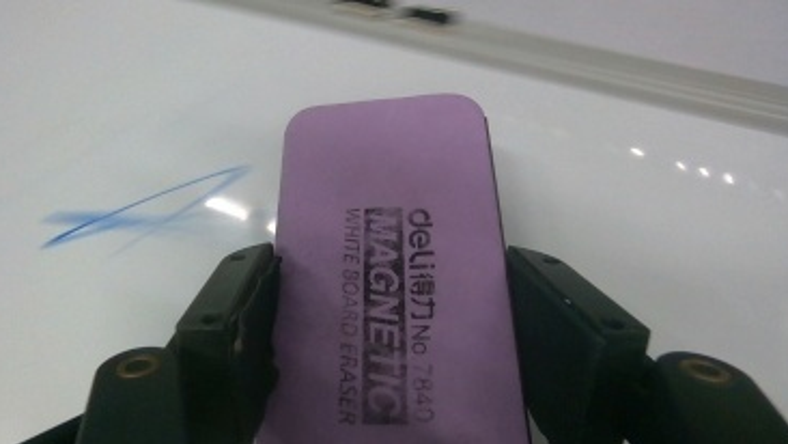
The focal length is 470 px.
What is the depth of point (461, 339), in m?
0.083
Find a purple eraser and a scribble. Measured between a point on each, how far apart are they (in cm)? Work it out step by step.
Purple eraser: at (395, 436), depth ~ 7.9 cm
Scribble: at (89, 223), depth ~ 14.8 cm
Difference in the image plane ~ 9.8 cm
Depth difference = 14.8 - 7.9 = 6.9 cm
Total distance = sqrt(difference in the image plane**2 + depth difference**2) = sqrt(9.8**2 + 6.9**2) = 12.0 cm
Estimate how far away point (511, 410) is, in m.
0.078
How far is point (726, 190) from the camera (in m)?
0.130
